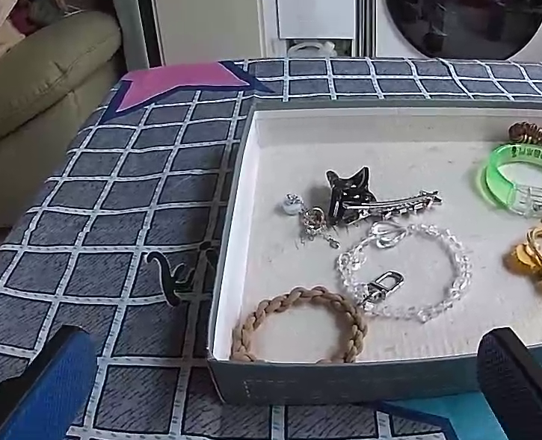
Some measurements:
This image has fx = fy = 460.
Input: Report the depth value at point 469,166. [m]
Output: 0.31 m
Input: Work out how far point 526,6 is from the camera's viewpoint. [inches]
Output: 43 in
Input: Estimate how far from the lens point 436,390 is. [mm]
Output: 174 mm
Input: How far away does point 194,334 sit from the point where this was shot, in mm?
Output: 219 mm
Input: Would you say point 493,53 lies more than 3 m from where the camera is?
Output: no
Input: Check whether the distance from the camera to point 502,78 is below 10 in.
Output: no
